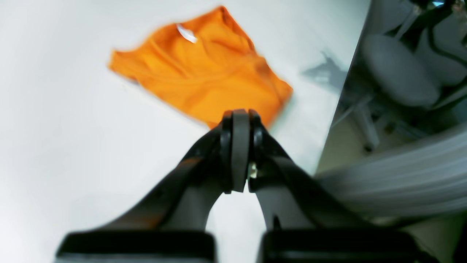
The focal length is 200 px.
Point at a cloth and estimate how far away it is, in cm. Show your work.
Position in the image: (201, 68)
Opposite edges: (155, 31), (283, 107)
Size in pixels = √((283 - 155)² + (107 - 31)²) = 149 px
Real size ≈ 25.3 cm
Distance from the camera = focal length · real size / size in pixels = 200 · 25.3 / 149 = 34.0 cm
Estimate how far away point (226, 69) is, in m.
0.343
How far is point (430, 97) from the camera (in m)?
0.944
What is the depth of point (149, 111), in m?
0.287
